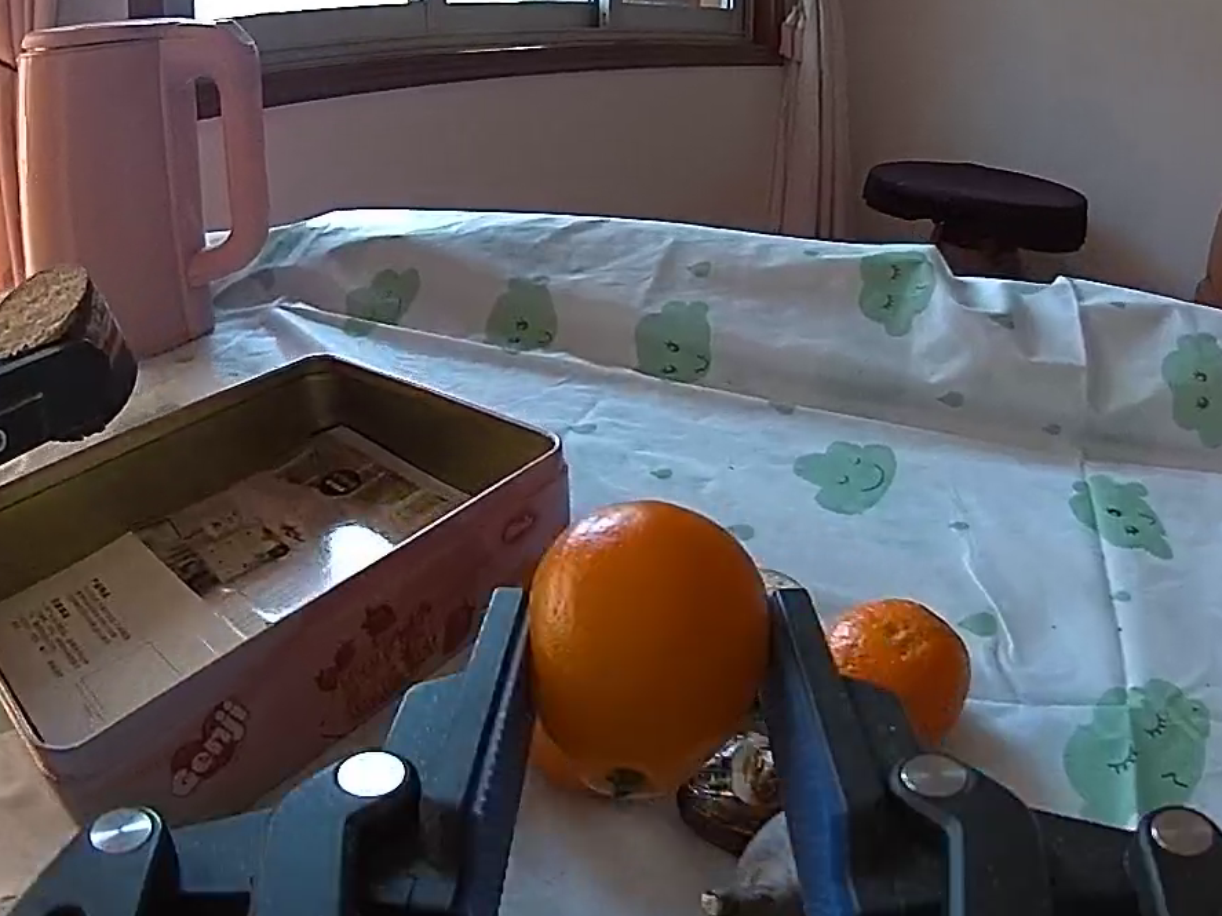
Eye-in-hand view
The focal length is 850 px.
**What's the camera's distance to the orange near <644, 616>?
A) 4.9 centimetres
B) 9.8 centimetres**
B)

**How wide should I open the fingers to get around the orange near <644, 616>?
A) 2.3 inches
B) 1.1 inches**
B)

